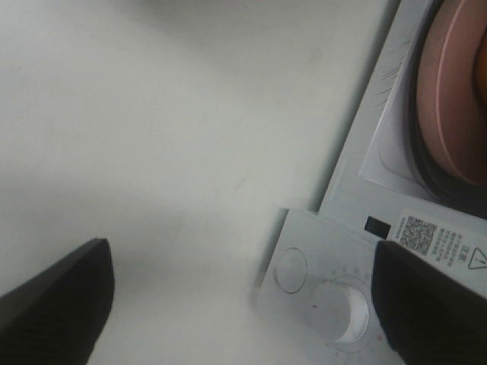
1. left or right of the jaws: the round button near (291,269)
right
2. How far ahead of your fingertips is the round button near (291,269), counting only the way the gripper faces?
17 cm
3. Compute the up-down displacement of the round button near (291,269) from the gripper's pointing axis in the gripper's own frame.
down: 12 cm
